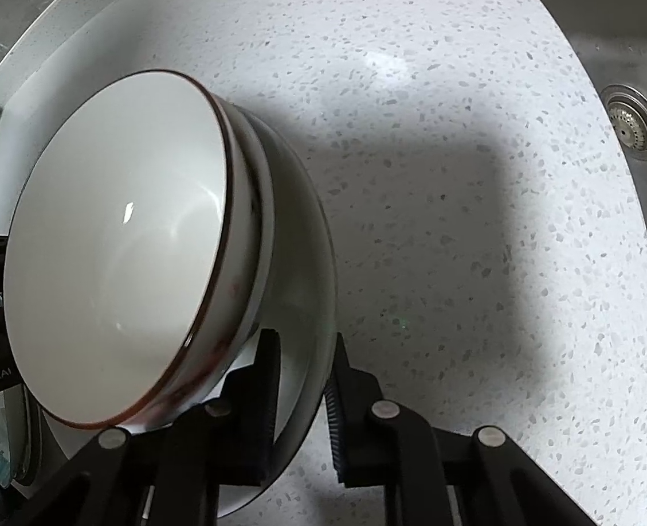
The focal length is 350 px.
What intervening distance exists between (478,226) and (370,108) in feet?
0.243

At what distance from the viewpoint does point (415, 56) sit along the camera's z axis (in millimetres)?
150

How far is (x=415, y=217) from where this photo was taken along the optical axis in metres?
0.140

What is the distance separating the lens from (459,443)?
7.0 cm

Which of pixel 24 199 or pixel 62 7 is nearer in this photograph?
pixel 24 199

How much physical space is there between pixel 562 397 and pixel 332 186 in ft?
0.446

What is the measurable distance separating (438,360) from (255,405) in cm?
8.0

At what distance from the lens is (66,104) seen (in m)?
0.260

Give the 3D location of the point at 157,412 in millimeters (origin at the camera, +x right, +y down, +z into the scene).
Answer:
(-41, 38, 76)

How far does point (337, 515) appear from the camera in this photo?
0.129 m

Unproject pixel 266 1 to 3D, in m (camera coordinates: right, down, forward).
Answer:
(-0.036, -0.179, 0.189)

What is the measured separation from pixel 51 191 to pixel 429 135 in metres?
0.164

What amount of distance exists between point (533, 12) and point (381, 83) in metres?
0.108

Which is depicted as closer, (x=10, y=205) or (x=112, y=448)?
(x=112, y=448)

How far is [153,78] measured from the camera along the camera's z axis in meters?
0.095

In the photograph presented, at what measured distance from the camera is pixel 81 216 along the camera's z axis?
117mm

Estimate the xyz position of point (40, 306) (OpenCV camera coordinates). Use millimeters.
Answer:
(-109, 18, 103)

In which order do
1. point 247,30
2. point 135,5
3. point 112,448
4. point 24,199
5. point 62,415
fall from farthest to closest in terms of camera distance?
point 135,5 > point 247,30 > point 24,199 > point 62,415 > point 112,448

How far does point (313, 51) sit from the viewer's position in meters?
0.170

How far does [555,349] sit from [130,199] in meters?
0.179

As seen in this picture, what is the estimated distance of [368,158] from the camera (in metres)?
0.151

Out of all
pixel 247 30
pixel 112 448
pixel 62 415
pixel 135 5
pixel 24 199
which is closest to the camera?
pixel 112 448
